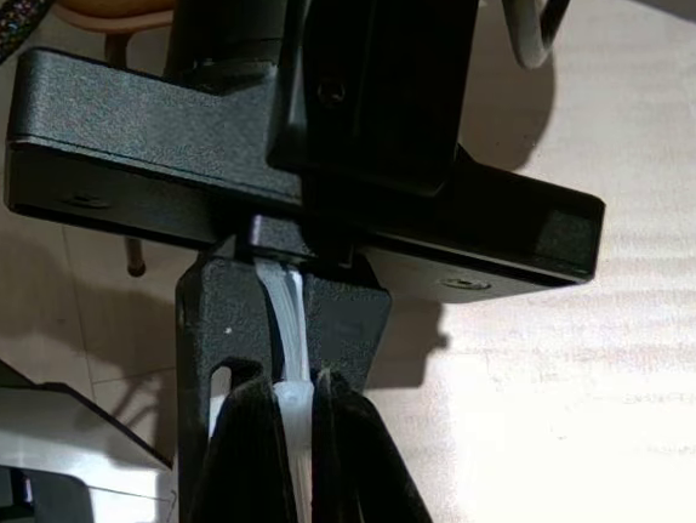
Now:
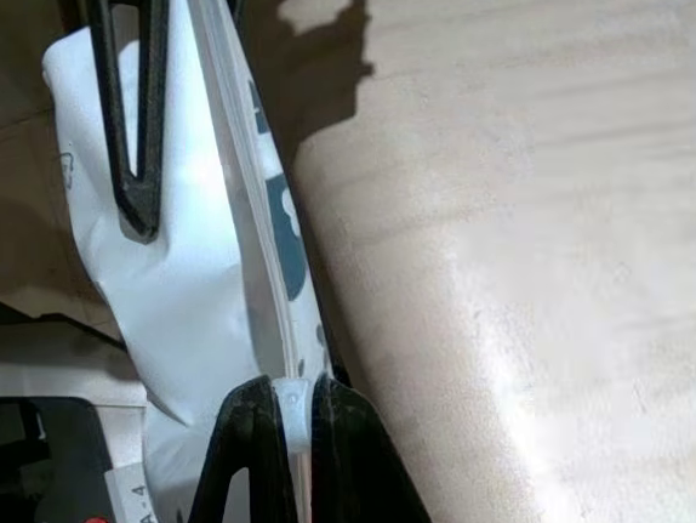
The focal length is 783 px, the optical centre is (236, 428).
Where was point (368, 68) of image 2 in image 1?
[437, 340]
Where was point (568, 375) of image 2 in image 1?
out of view
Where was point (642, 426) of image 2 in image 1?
out of view
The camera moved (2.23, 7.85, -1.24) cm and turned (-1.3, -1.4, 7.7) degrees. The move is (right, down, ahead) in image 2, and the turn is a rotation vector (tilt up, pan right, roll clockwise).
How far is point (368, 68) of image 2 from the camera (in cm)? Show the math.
Same point in image 1: (437, 340)
Lens distortion: small
Without the rotation = (437, 340) rotated by (1.3, 1.4, -7.7) degrees = (443, 294)
Disparity in y = 294 - 68 = 226 px
Pixels from centre = 294 - 428 = -134 px
Depth = (focal length * move down - pixels from centre * move ahead) / disparity = (783 * 7.85 - (-134) * (-1.24)) / 226 = (6146.55 - 166.16) / 226 = 5980.39 / 226 = 26.5 cm
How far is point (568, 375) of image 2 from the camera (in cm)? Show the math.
Same point in image 1: out of view, so can't triangulate
Depth by eye ~ 24.6 cm
